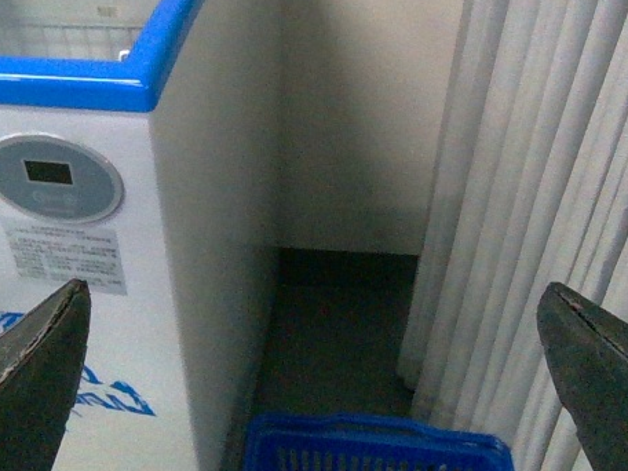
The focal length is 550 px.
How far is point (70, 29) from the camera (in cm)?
91.5
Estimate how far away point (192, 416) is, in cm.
54.1
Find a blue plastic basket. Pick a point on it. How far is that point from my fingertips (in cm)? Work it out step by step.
Where the fingertips would meet: pixel (307, 301), depth ≈ 10.0 cm
Blue plastic basket: pixel (375, 463), depth ≈ 70.8 cm
Ahead = object depth − fingertip depth = 70.8 − 10.0 = 60.8 cm
Right of the fingertips ≈ 13.6 cm
Down from the fingertips ≈ 34.8 cm
Straight-line distance = √(ahead² + right² + down²) = √(60.8² + 13.6² + 34.8²) = 71.4 cm
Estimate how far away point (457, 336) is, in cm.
77.5
